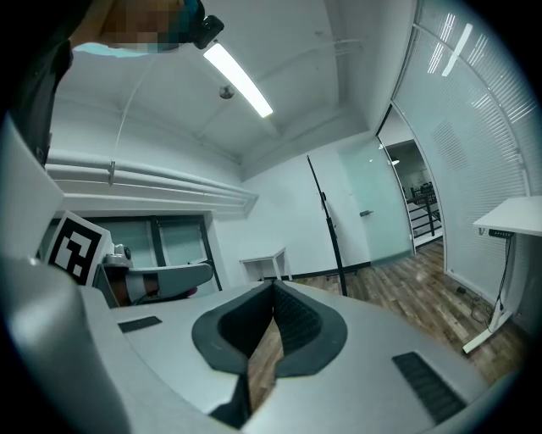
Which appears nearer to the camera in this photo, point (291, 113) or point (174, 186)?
point (174, 186)

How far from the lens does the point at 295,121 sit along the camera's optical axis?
261.2 cm

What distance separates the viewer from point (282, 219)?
109.27 inches

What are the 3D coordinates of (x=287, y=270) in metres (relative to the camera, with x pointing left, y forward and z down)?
(-0.347, 2.758, 1.210)

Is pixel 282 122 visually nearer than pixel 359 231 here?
No

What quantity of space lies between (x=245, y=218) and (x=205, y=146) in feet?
6.186

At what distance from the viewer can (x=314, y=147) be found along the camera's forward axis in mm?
2465

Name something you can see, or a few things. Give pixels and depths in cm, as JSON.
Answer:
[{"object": "slanting pole", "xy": [334, 241], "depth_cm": 96.5}]

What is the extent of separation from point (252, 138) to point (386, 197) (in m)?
3.145

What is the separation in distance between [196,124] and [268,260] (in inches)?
129.71

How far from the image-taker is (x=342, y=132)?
219.3 cm

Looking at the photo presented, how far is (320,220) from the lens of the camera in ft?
7.953

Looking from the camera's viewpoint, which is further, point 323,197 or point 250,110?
point 250,110

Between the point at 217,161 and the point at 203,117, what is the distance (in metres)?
0.979

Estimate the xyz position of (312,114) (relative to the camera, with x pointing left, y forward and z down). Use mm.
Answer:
(-946, 2433, -2394)

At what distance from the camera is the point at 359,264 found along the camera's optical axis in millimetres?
2115

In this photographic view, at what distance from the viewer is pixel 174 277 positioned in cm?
11.0

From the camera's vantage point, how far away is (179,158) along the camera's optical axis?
1796mm
